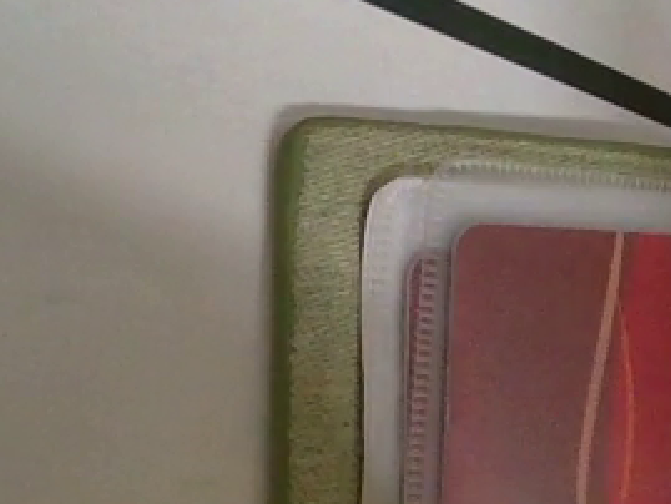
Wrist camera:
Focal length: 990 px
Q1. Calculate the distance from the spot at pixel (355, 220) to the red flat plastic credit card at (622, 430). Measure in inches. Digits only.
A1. 1.5

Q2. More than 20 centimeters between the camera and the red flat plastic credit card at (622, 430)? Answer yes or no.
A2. no

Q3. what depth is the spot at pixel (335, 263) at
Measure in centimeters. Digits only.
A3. 9.4

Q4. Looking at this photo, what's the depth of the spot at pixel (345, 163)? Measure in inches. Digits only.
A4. 3.8

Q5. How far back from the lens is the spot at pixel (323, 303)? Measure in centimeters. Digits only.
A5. 9.4

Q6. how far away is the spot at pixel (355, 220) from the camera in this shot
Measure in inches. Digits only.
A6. 3.8

